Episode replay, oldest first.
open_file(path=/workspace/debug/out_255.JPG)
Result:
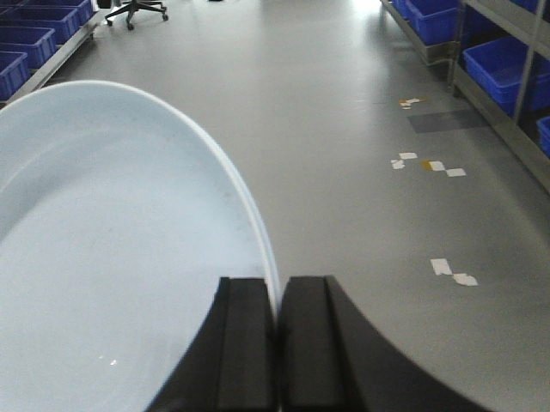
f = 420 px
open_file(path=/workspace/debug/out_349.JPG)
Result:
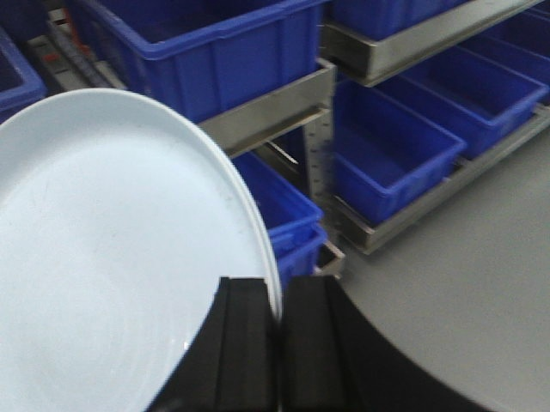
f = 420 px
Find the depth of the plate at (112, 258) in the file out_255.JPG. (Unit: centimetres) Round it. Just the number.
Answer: 18
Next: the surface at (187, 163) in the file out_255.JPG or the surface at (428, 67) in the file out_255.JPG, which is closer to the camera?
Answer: surface at (187, 163) in the file out_255.JPG
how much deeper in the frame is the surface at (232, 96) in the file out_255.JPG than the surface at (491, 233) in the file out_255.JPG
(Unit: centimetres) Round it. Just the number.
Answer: 112
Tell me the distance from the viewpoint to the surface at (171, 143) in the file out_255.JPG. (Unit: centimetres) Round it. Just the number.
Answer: 16
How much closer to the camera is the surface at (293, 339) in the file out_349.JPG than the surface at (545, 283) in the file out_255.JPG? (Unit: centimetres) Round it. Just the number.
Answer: 117
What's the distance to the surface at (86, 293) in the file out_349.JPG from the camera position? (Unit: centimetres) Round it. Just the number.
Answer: 21
